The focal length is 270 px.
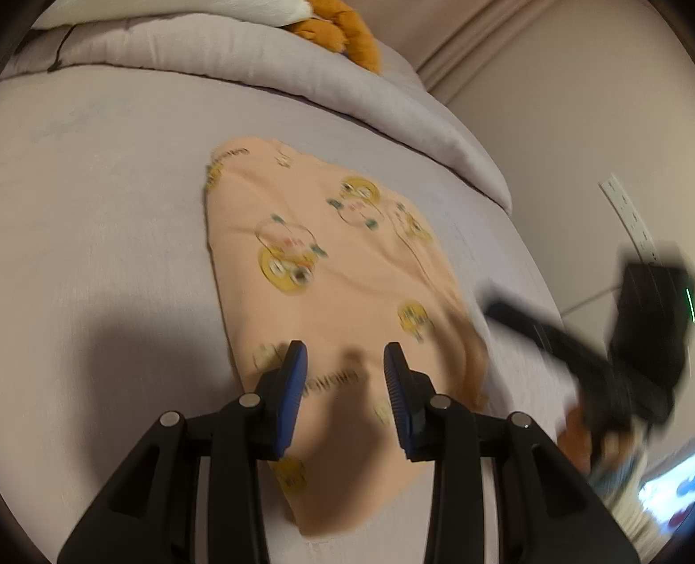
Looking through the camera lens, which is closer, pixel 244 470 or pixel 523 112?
pixel 244 470

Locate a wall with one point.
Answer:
(570, 102)

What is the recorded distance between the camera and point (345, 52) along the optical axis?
46.0 centimetres

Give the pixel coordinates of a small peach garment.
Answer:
(348, 275)

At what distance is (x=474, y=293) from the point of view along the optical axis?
0.327 meters

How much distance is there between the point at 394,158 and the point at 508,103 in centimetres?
110.8

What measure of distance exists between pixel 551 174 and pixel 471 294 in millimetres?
997

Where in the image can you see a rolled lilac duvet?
[259, 49]

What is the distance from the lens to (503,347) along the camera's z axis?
0.967 feet

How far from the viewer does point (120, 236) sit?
0.125m

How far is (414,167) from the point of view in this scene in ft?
1.398

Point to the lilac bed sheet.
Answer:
(104,213)

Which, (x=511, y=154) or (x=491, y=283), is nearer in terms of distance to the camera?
(x=491, y=283)

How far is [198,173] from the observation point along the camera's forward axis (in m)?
0.179

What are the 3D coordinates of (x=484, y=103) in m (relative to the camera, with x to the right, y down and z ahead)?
(0.694, -0.906, 1.036)

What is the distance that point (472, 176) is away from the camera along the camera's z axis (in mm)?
565

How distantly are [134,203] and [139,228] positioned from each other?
0.075 feet

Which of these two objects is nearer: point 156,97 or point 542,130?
point 156,97

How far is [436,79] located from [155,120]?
4.750ft

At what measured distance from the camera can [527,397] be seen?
26.9 cm

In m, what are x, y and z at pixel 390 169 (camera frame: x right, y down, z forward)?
(0.061, -0.160, 0.363)
